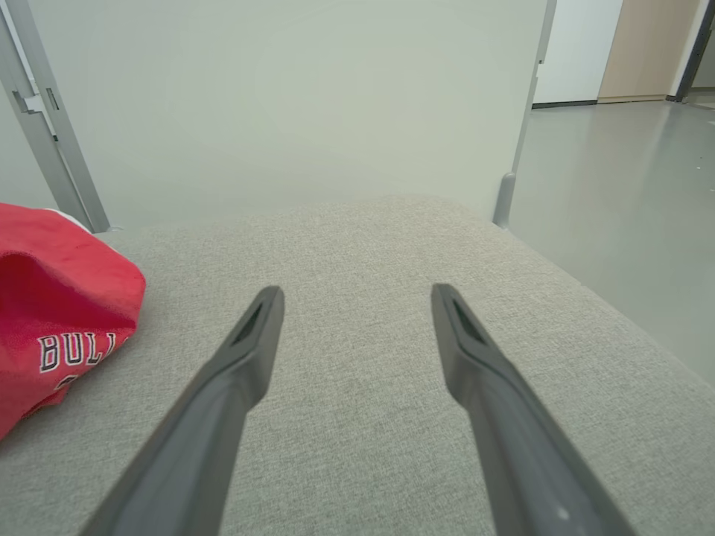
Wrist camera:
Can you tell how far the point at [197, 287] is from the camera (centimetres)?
31.3 cm

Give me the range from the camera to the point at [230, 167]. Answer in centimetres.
73.5 cm

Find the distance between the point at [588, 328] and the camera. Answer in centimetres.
29.7 cm

